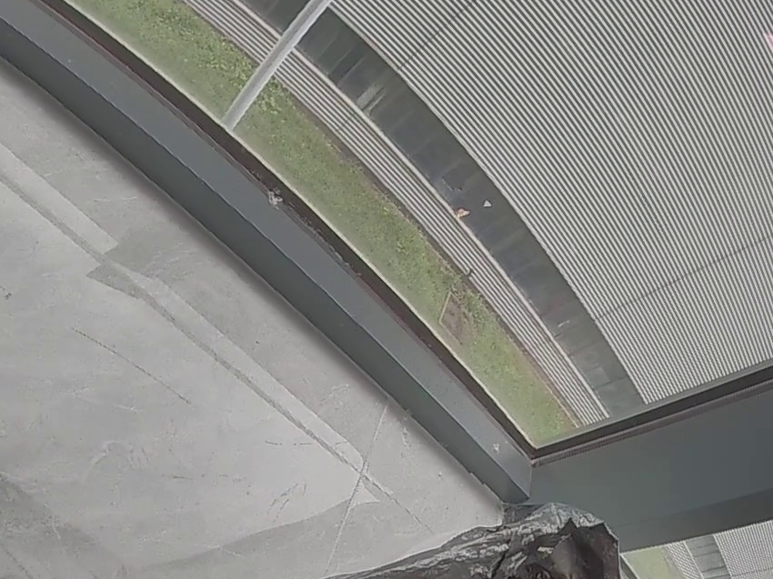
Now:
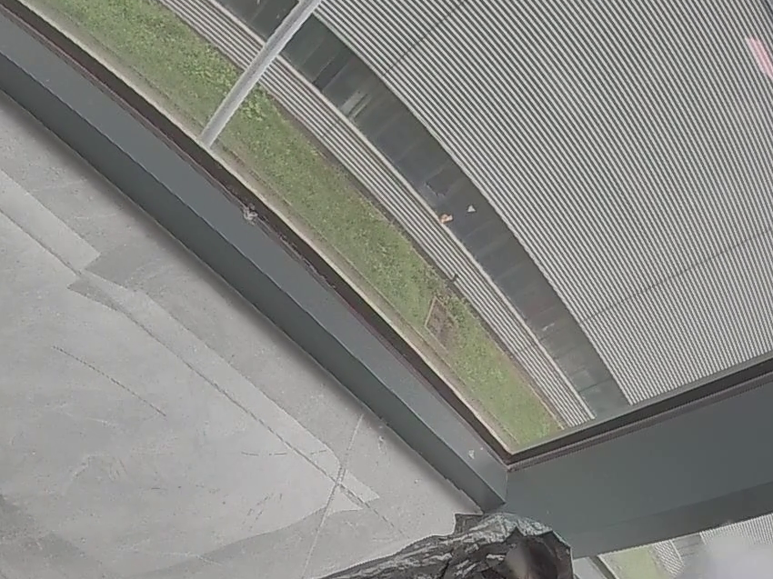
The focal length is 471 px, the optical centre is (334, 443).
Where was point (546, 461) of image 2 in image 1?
[567, 457]
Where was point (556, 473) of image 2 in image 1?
[577, 469]
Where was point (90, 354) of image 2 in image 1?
[111, 337]
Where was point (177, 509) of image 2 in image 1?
[200, 499]
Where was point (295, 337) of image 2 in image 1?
[320, 325]
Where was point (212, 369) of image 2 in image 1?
[236, 356]
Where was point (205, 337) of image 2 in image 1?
[229, 323]
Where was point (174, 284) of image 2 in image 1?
[197, 269]
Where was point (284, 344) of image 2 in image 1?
[308, 332]
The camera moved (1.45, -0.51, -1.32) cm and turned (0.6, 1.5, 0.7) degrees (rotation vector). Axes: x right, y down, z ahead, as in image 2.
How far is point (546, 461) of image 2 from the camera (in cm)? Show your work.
In image 1: (567, 457)
Lens distortion: too large to triangulate
Estimated depth ~ 63.2 cm
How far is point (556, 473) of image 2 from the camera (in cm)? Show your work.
In image 1: (577, 469)
Lens distortion: too large to triangulate
Estimated depth ~ 60.8 cm
